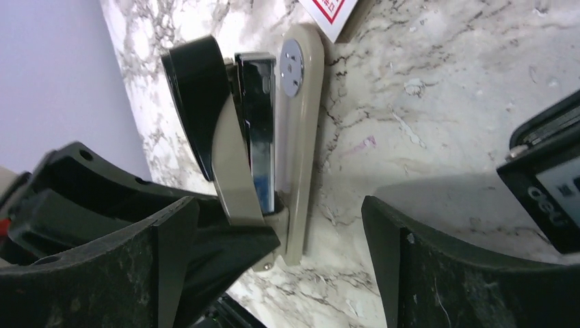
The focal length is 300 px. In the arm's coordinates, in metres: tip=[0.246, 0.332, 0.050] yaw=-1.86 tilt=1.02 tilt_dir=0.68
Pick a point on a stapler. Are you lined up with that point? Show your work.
Stapler: pixel (250, 133)
Spot straight below the gripper: (334, 184)
Error right in the image ≈ -0.018 m
Error up in the image ≈ 0.033 m
Image right, in the arm's axes = (cos(yaw), sin(yaw)) = (cos(-1.86), sin(-1.86)) = (-0.285, -0.958)
Image up, in the arm's axes = (-sin(yaw), cos(yaw)) = (0.958, -0.285)
Move = error right × image right + error up × image up = -0.018 × (-0.285, -0.958) + 0.033 × (0.958, -0.285) = (0.037, 0.008) m
Target = tip + move = (0.246, 0.332) + (0.037, 0.008) = (0.283, 0.340) m
Distance to move = √(0.037² + 0.008²) = 0.038 m
Lined up (within 0.02 m)? 0.038 ≥ 0.02, so no
